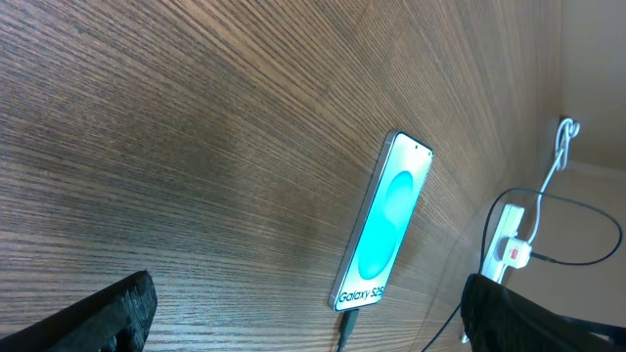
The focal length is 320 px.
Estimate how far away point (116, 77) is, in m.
0.11
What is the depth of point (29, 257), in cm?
10.5
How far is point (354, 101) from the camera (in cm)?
19.8
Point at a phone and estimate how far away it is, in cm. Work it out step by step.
Location: (405, 159)
Opposite edges: (351, 308), (413, 138)
Size in pixels = √((413 - 351)² + (308 - 138)²) = 181 px
True size ≈ 14.4 cm
Depth = focal length × true size / size in pixels = 320 × 14.4 / 181 = 25.5 cm
